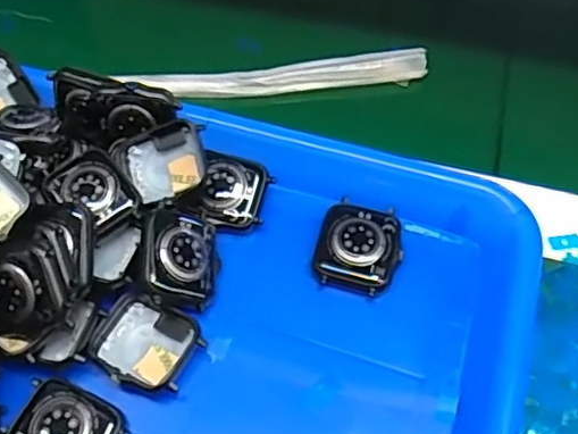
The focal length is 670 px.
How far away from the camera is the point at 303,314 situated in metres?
0.315

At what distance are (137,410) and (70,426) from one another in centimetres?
2.9

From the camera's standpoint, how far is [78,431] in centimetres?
27.2

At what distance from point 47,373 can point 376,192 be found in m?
0.174

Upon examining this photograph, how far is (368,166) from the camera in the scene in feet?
1.108

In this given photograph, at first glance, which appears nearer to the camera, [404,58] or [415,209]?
[415,209]

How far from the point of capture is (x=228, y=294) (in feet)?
1.035

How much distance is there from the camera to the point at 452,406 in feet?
0.948

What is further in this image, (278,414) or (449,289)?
(449,289)

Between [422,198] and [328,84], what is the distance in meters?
0.102

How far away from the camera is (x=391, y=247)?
1.045 feet

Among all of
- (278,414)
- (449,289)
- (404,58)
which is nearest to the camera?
(278,414)

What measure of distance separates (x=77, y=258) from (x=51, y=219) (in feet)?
0.067

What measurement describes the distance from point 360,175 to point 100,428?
168mm

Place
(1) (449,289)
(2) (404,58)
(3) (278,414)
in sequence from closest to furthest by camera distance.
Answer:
(3) (278,414) < (1) (449,289) < (2) (404,58)

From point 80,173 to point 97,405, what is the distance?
0.103 meters

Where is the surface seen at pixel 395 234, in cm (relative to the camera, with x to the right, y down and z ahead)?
(5.0, 0.8, 32.4)

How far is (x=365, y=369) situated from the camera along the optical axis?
0.988 ft

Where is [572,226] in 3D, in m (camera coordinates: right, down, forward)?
(0.139, 0.004, 0.343)

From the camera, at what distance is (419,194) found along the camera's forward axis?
0.332m

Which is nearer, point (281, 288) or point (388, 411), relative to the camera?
point (388, 411)

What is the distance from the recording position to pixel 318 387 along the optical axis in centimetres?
29.5

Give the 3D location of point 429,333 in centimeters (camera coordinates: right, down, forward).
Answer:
(6.3, 5.2, 31.1)
